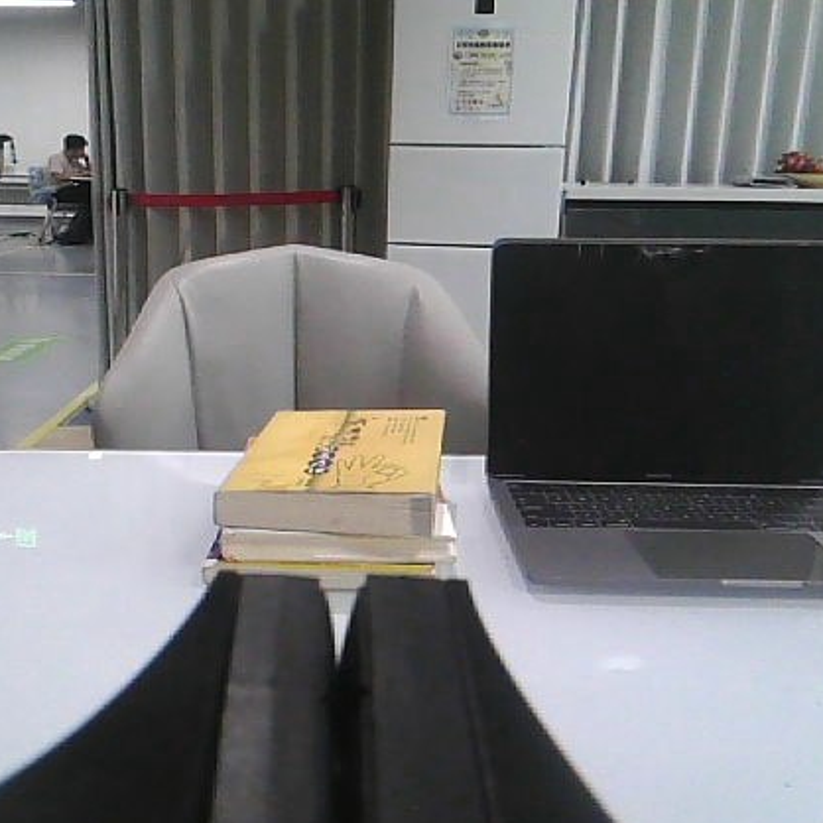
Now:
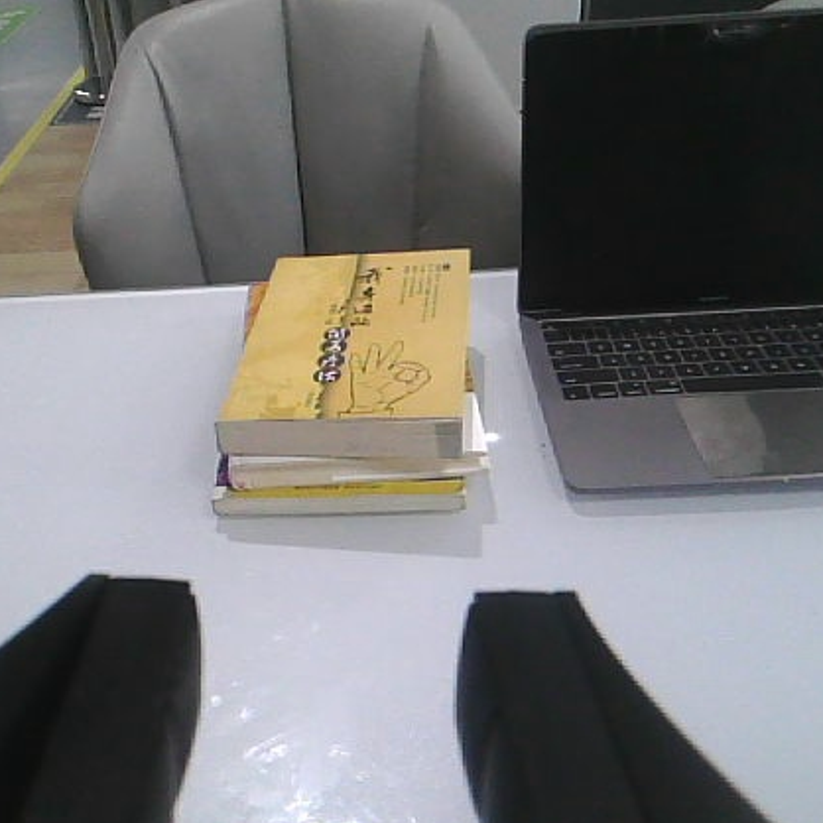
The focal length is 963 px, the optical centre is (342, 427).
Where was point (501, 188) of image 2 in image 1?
[471, 409]
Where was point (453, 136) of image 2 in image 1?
[433, 370]
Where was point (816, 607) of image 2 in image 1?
[754, 666]
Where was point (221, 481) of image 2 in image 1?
[212, 555]
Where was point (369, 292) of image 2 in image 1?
[356, 429]
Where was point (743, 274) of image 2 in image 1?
[682, 454]
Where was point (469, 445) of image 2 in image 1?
[440, 530]
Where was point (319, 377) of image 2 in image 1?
[310, 471]
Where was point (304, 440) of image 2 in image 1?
[292, 512]
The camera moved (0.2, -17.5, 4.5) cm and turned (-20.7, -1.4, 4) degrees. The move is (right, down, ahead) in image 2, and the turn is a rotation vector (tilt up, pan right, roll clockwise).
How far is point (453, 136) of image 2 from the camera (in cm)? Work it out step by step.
Same point in image 1: (433, 370)
Lens distortion: small
Without the rotation = (433, 370) rotated by (20.7, 1.4, -4) degrees = (449, -12)
Disparity in y = -12 − 136 = -148 px
Pixels from centre = -12 − 427 = -439 px
Depth = (focal length × move down − pixels from centre × move ahead) ÷ disparity = (963 × (-17.5) − (-439) × 4.5) ÷ (-148) = (-16852.5 − (-1975.5)) ÷ (-148) = -14877 ÷ (-148) = 100.5 cm
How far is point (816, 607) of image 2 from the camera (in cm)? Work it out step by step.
Same point in image 1: (754, 666)
Lens distortion: small
Without the rotation = (754, 666) rotated by (20.7, 1.4, -4) degrees = (778, 284)
Disparity in y = 284 − 607 = -323 px
Pixels from centre = 284 − 427 = -143 px
Depth = (focal length × move down − pixels from centre × move ahead) ÷ disparity = (963 × (-17.5) − (-143) × 4.5) ÷ (-323) = (-16852.5 − (-643.5)) ÷ (-323) = -16209 ÷ (-323) = 50.2 cm
